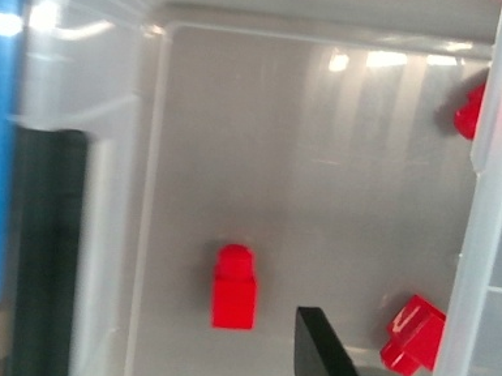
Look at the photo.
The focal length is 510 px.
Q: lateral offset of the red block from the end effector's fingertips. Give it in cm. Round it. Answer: right: 5
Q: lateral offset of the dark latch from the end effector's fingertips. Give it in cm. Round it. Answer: left: 5
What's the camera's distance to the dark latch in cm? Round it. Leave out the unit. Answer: 22
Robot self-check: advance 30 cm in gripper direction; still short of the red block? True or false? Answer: false
